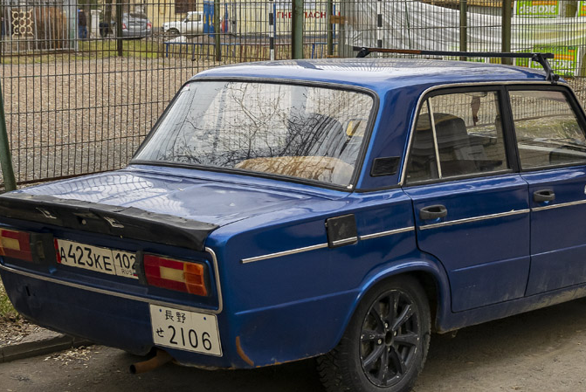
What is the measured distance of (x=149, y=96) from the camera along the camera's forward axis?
920 cm

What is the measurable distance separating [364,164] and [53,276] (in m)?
1.43

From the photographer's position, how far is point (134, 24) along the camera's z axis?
899 cm

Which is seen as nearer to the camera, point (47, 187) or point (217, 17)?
point (47, 187)

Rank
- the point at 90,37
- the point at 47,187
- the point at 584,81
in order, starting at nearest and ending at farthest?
1. the point at 47,187
2. the point at 90,37
3. the point at 584,81

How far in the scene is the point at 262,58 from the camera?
10.3m

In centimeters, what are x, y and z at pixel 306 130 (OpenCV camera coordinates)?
(6, -30, 517)

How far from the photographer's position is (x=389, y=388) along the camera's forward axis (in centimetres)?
496

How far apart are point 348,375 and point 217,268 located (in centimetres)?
91

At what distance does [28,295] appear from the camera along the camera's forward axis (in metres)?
5.05

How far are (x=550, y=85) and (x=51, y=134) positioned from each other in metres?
4.47

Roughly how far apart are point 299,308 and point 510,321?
2.47m

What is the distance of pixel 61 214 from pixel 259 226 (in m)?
0.95

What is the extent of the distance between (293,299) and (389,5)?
7732 millimetres

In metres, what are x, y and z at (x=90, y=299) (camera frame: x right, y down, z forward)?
(-0.85, 0.43, 4.73)

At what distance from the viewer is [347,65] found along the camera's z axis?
5810 mm

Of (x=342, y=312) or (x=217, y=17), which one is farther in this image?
(x=217, y=17)

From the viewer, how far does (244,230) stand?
427 cm

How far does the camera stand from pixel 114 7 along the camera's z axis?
8.94m

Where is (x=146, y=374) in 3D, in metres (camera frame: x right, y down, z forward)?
(-0.73, 0.89, 5.65)

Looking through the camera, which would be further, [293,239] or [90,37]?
[90,37]

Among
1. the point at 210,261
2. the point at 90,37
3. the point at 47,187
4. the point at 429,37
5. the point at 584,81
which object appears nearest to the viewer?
the point at 210,261

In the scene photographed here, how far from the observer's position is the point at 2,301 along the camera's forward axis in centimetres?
639
